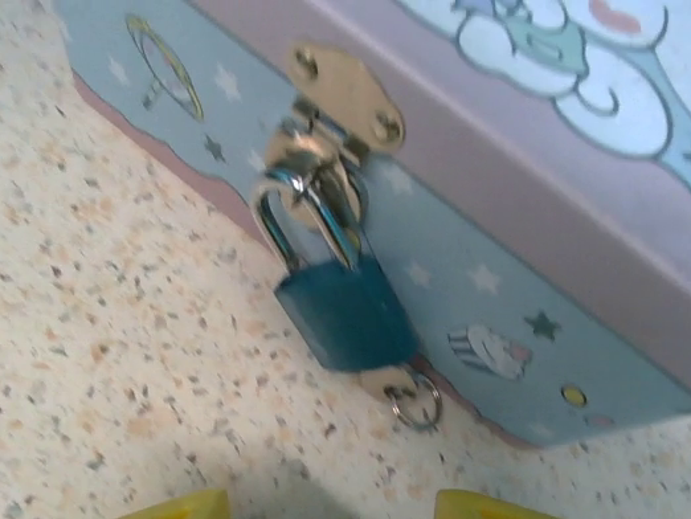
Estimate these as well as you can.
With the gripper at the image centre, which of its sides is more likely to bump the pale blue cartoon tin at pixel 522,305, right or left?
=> Right
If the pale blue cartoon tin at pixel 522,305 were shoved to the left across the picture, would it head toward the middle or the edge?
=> The middle
